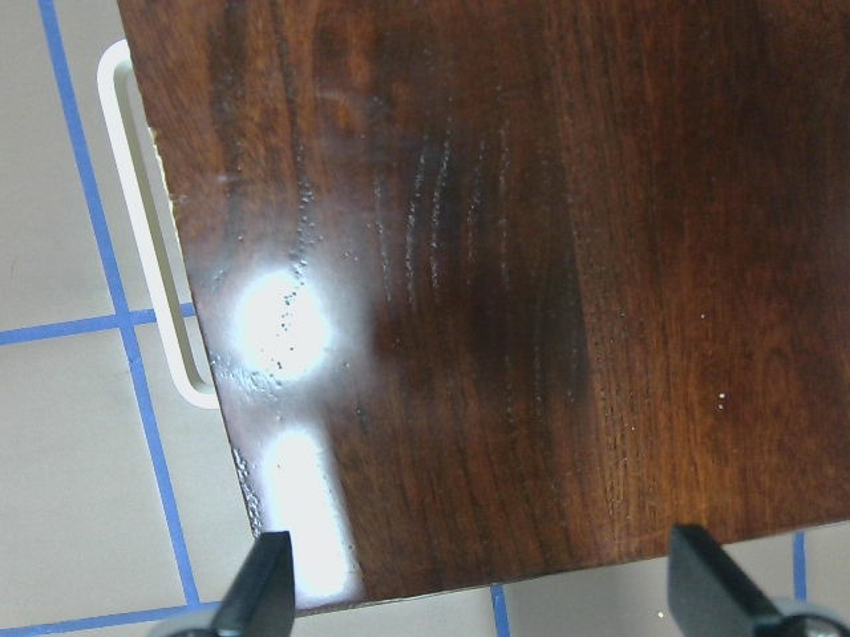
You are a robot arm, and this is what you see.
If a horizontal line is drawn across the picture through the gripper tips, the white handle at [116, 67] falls above it.
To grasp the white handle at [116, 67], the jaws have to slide left.
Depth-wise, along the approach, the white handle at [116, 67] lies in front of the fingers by 12.1 cm.
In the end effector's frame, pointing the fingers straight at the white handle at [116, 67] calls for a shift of 14.8 cm left and 15.4 cm up.
